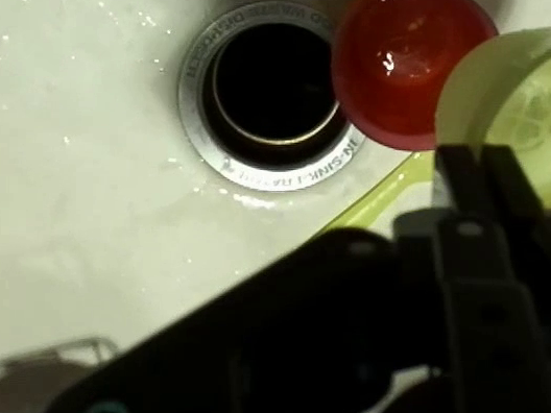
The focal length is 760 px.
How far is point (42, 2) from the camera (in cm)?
41.6
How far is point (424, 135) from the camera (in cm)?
34.4
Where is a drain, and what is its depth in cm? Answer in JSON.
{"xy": [272, 135], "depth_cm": 45.6}
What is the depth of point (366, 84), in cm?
34.1
